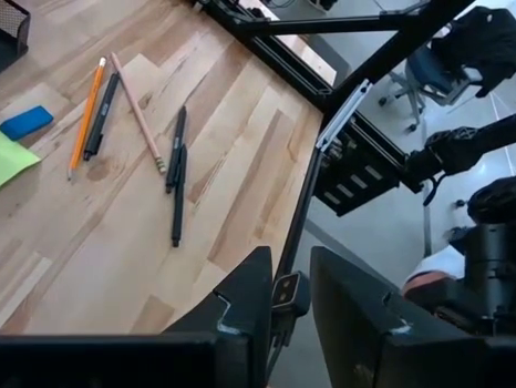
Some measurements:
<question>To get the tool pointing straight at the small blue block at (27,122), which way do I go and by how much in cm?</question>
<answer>Left: 25.6 cm, up: 0.8 cm.</answer>
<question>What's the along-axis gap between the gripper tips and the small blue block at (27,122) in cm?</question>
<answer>27.5 cm.</answer>
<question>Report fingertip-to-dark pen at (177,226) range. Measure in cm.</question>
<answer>32.8 cm.</answer>
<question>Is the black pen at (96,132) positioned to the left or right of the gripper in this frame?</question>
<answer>Left.</answer>
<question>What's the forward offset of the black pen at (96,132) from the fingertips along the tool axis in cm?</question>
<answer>31.3 cm.</answer>
